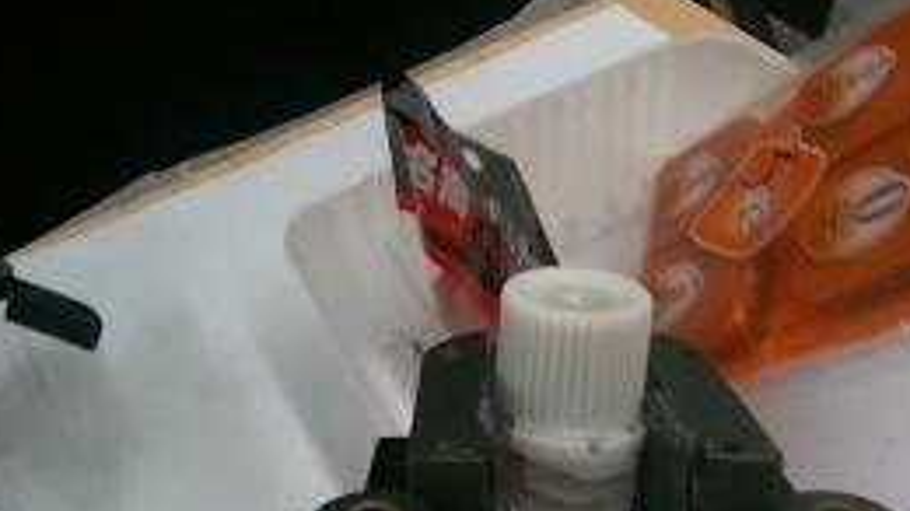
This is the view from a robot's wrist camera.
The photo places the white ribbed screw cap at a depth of 9 cm.
